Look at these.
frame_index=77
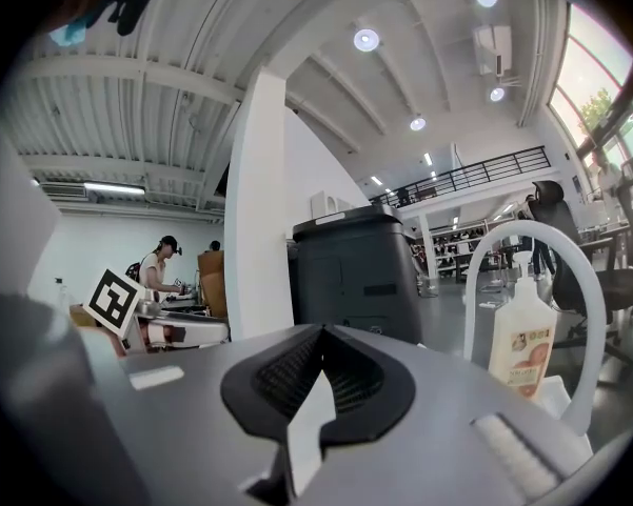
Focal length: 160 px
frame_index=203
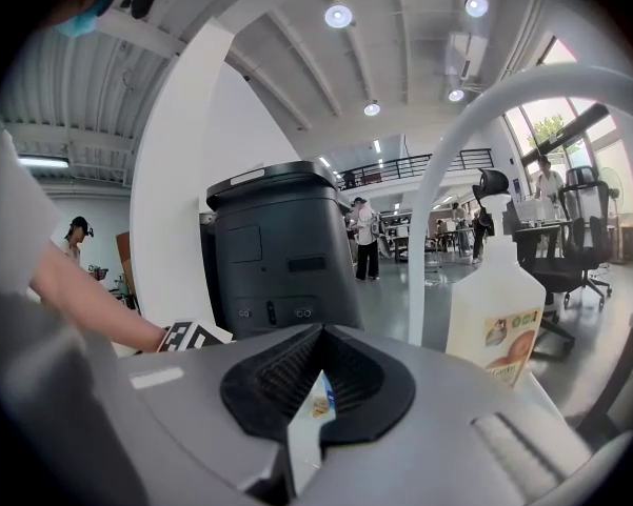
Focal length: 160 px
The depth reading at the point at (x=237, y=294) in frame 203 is 56.2 centimeters.
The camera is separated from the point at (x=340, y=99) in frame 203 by 400.0 centimeters.
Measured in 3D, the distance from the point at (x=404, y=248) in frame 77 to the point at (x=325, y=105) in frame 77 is 562.0 centimeters.
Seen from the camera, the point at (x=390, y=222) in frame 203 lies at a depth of 516.8 centimeters.
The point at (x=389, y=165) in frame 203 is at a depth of 505.4 centimeters.
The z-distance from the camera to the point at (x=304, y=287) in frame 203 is 50.5 centimeters.
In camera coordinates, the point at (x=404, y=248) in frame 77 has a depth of 58.1 centimeters.
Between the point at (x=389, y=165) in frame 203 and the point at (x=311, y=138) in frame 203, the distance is 315.1 centimeters.
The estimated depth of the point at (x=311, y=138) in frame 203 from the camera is 526.1 centimeters.
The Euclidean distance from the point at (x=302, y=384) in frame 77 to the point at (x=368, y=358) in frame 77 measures 5.2 centimeters.
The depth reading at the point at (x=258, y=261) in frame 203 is 52.8 centimeters.
